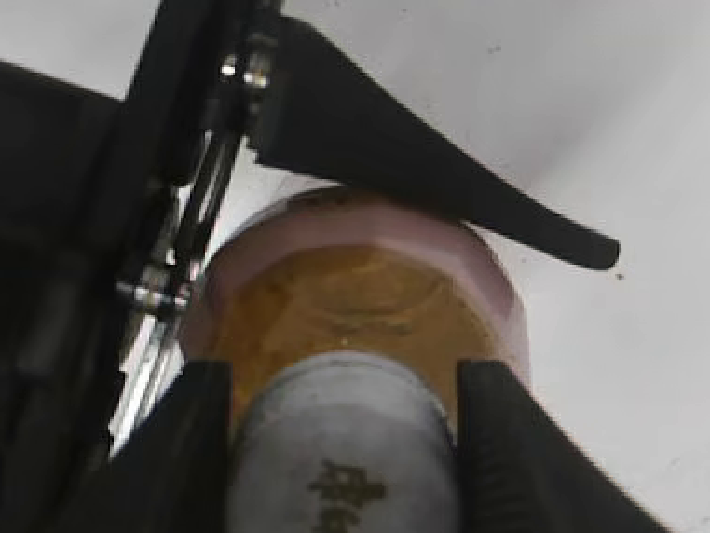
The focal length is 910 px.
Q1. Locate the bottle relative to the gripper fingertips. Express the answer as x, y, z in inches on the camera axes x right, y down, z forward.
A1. (0.0, -0.6, 1.1)

